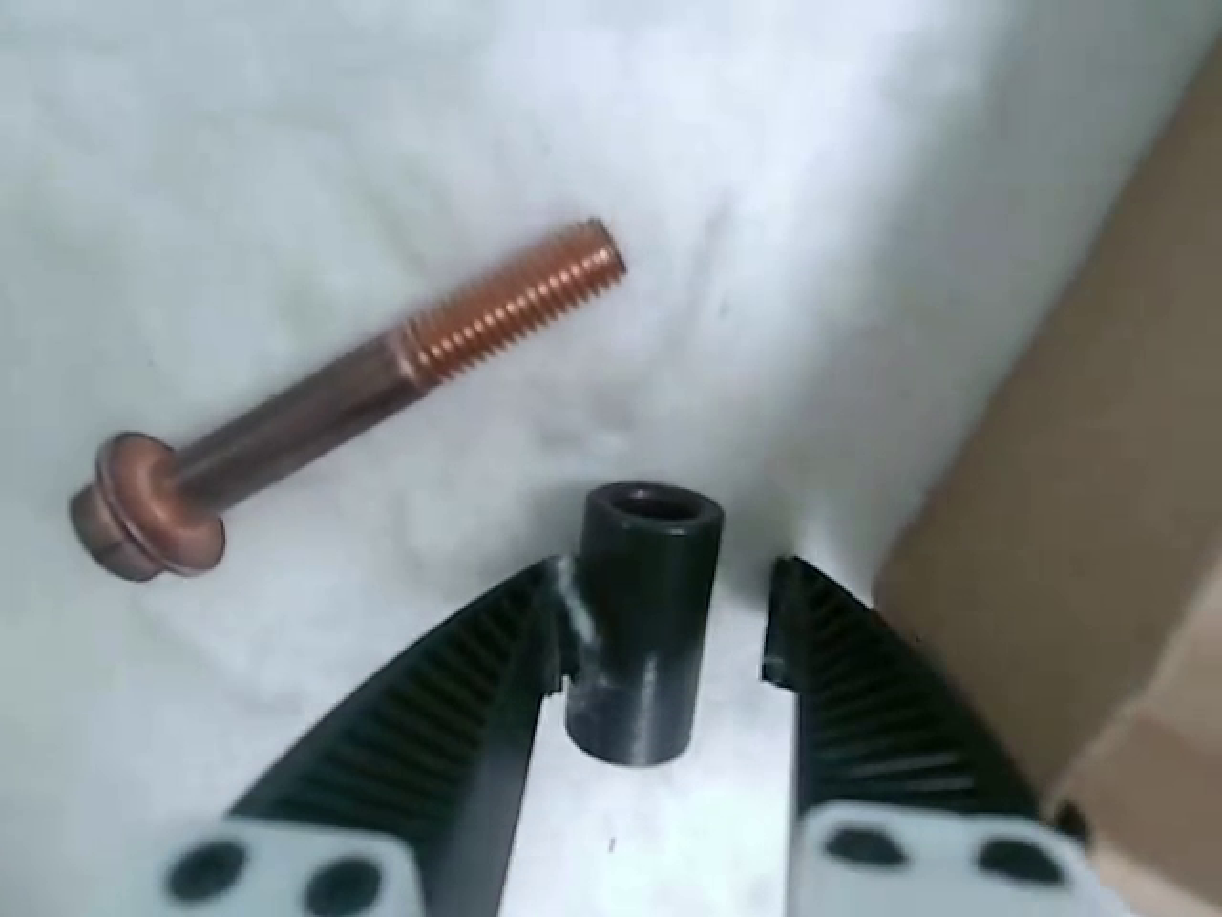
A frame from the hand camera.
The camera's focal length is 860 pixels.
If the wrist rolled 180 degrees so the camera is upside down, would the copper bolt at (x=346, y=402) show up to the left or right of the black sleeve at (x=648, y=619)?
Right.

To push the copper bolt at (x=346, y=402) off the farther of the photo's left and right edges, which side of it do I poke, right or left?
Left.

